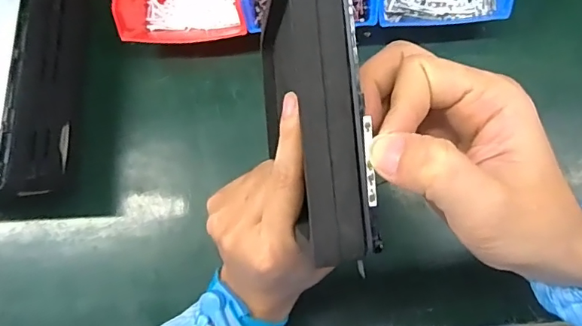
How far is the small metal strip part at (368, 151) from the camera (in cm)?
19.8
